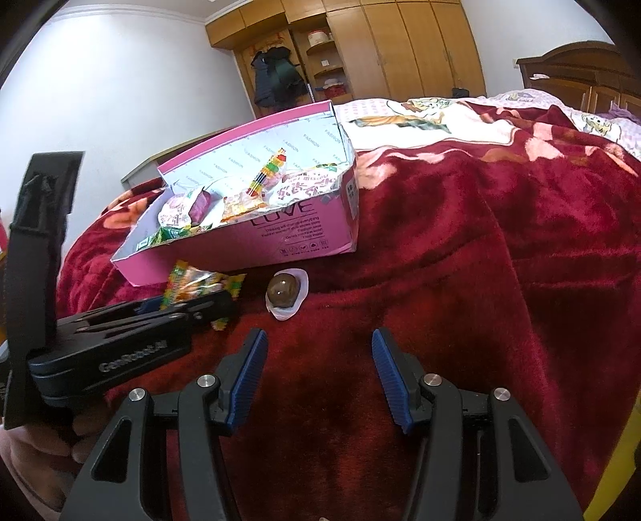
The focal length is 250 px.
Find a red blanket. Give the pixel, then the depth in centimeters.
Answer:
(461, 261), 11.9 centimeters

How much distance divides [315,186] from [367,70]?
2.812 metres

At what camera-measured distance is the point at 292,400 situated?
0.107m

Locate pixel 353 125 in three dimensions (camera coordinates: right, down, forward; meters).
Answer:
(0.094, -0.423, 0.630)

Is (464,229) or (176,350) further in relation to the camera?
(464,229)

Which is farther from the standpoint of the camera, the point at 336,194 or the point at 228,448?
the point at 336,194

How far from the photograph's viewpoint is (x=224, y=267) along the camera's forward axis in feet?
0.653

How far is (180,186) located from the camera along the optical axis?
0.320m

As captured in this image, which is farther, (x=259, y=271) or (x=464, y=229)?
(x=259, y=271)

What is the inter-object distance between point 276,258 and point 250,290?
1.28 inches

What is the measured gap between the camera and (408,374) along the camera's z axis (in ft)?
0.255

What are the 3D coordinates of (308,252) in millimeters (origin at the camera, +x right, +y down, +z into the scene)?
(-10, -12, 182)

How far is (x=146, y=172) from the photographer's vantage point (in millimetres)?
1176

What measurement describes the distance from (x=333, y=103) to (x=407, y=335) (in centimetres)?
318.1

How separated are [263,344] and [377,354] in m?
0.052

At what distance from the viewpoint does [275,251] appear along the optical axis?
18.1 cm

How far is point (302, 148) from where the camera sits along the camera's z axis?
0.277 metres

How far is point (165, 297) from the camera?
16.0cm
